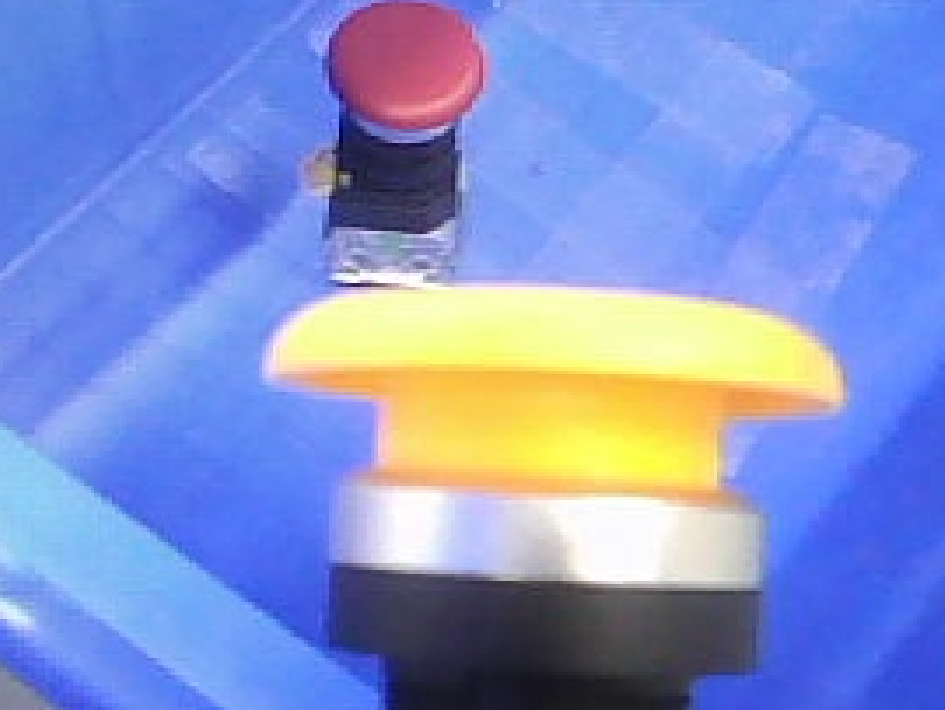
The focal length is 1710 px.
Q: Adding atmospheric haze in post, where far objects fade toward gray, which of the red button located at (407,68) or the yellow-capped button located at (509,386) would fade more toward gray?
A: the red button
Q: Does `assert z(the red button located at (407,68)) <= z(the yellow-capped button located at (509,386))` pass, with z the distance along the camera's optical axis?
A: no
